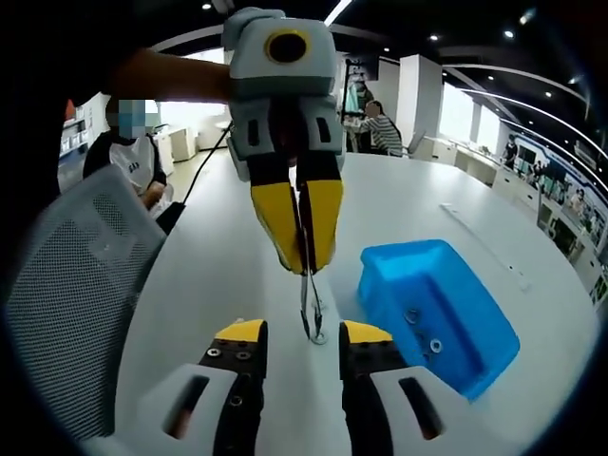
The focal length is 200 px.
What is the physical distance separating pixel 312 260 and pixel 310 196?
0.109 feet

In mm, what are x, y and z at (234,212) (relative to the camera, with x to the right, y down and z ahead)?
(-127, -35, 340)

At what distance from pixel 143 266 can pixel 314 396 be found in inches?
10.90

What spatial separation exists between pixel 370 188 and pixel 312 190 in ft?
1.275

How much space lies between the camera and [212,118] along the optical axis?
11.490 feet

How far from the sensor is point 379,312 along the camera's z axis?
0.512ft

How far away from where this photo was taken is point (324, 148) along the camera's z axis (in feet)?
0.377

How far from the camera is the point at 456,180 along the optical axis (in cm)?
61.6

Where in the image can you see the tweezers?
(309, 290)

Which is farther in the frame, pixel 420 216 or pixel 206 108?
pixel 206 108

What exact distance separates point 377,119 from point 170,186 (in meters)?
2.064

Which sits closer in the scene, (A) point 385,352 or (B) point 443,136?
(A) point 385,352

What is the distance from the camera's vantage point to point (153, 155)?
2.052 ft

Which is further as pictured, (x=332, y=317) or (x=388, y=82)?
(x=388, y=82)

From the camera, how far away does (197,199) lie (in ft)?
1.249

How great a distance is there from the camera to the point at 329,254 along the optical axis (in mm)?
99

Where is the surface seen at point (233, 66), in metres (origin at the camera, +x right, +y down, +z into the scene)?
(-0.050, -0.113, 0.096)

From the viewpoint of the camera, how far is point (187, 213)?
33.5 cm
